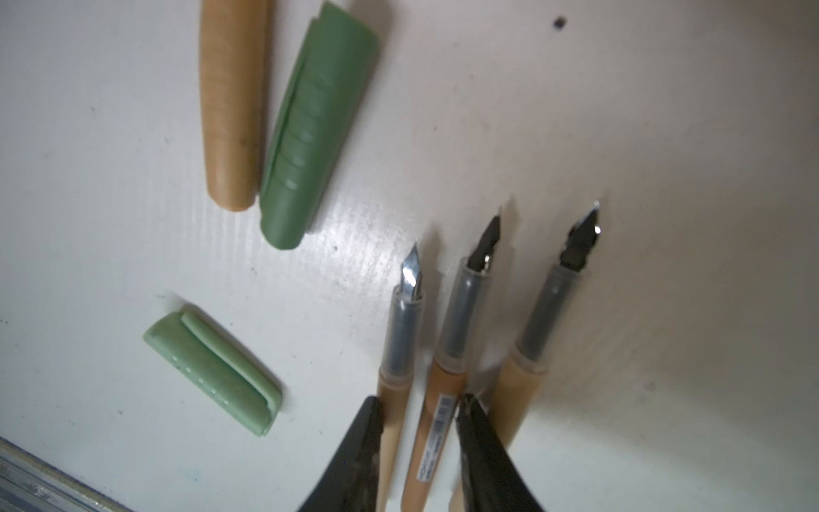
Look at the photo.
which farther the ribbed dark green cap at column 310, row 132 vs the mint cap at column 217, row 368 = the mint cap
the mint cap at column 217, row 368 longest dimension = 0.055 meters
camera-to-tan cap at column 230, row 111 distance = 0.071 meters
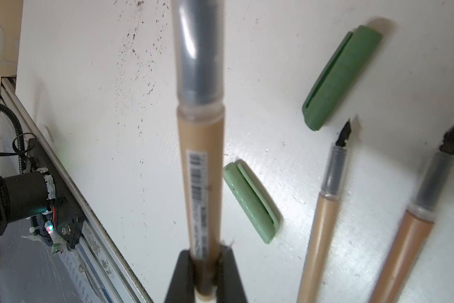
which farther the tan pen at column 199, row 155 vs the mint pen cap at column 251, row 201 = the mint pen cap
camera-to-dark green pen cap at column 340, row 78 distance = 0.138 meters
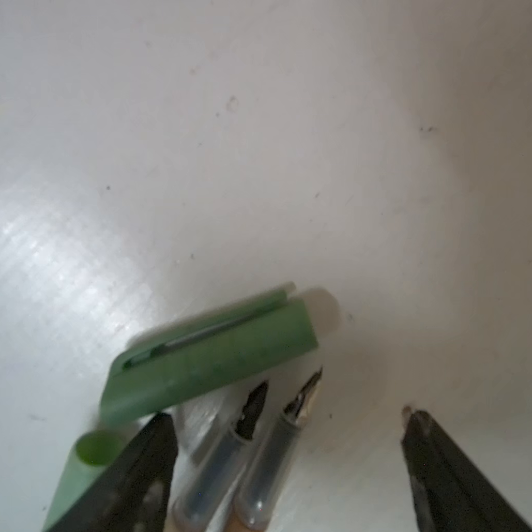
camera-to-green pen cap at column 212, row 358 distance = 0.090 meters
